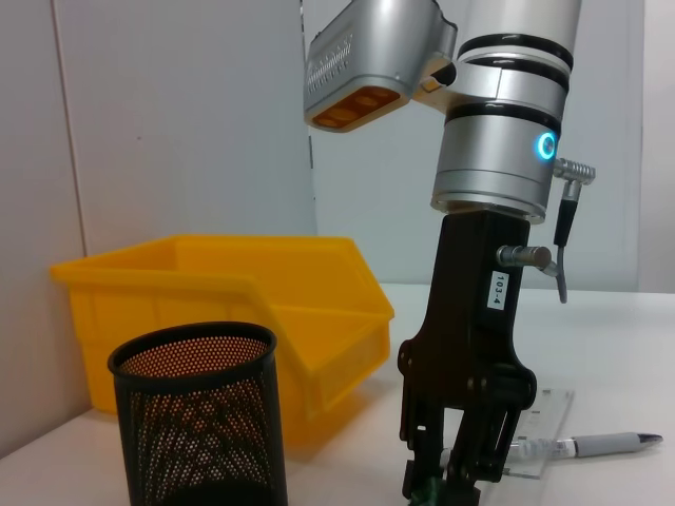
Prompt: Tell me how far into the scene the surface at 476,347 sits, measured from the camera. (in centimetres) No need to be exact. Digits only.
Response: 29

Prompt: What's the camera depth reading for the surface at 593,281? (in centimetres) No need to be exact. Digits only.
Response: 76

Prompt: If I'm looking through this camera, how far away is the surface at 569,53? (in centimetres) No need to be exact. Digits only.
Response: 30

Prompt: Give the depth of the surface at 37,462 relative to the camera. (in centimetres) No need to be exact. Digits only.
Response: 43

